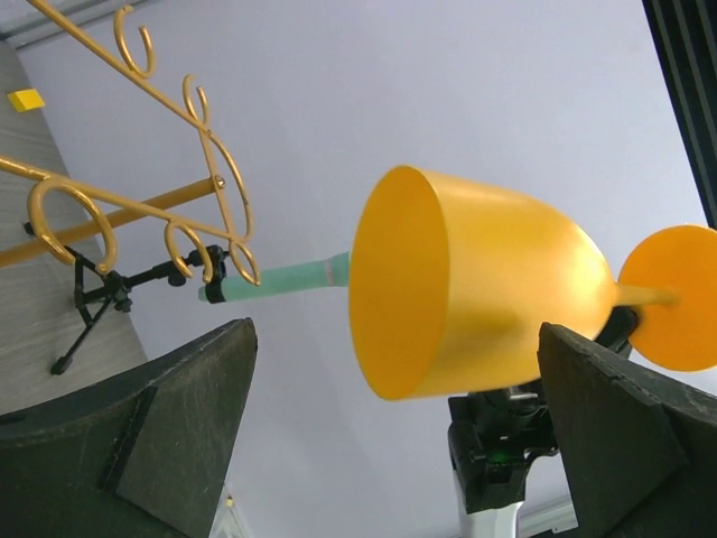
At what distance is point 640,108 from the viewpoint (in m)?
0.735

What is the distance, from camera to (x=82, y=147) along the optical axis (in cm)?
79.9

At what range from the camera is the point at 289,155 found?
781mm

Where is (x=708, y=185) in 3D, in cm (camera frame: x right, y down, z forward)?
(176.5, -42.1, 226.6)

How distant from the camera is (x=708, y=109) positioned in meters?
2.064

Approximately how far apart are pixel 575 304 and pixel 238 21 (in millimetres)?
758

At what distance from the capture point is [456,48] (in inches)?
29.34

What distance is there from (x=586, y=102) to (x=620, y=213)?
7.39 inches

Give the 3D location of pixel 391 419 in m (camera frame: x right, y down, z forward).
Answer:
(0.058, 0.257, 0.821)

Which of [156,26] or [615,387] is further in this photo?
[156,26]

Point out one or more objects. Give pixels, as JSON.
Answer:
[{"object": "gold wire wine glass rack", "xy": [141, 205]}]

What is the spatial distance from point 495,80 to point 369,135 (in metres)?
0.218

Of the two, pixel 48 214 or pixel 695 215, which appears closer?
pixel 48 214

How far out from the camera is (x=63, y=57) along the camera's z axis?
78.6 cm

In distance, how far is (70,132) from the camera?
79.7 cm

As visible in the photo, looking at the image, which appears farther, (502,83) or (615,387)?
(502,83)

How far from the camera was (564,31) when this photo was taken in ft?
2.395

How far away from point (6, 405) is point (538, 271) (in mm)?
568
